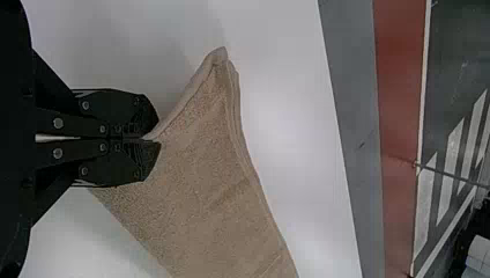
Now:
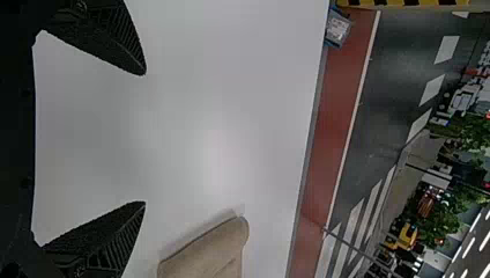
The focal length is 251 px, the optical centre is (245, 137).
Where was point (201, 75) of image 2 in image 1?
[103, 44]
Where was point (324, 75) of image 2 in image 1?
out of view
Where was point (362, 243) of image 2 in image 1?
[472, 169]
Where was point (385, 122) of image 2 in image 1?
[479, 14]
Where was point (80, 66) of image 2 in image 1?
out of view
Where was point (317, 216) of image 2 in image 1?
[404, 152]
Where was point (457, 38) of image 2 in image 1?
out of view
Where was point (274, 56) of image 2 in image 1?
out of view
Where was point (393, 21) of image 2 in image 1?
out of view
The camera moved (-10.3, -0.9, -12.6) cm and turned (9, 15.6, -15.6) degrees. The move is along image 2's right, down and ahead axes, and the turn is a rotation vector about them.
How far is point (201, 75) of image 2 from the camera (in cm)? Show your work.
Match in image 1: (103, 44)
Lens distortion: small
Without the rotation = (103, 44) rotated by (-9, -15.6, 15.6) degrees = (41, 24)
Parallax in x = 41 - 201 = -160 px
Pixels from centre = 41 - 245 = -204 px
Depth = (focal length × move right - pixels from centre × move ahead) / parallax = (251 × (-10.3) - (-204) × (-12.6)) / (-160) = (-2585.3 - 2570.4) / (-160) = -5155.7 / (-160) = 32.2 cm
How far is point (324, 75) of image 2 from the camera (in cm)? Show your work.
Match in image 1: out of view, so can't triangulate
Estimated depth ≈ 214.5 cm
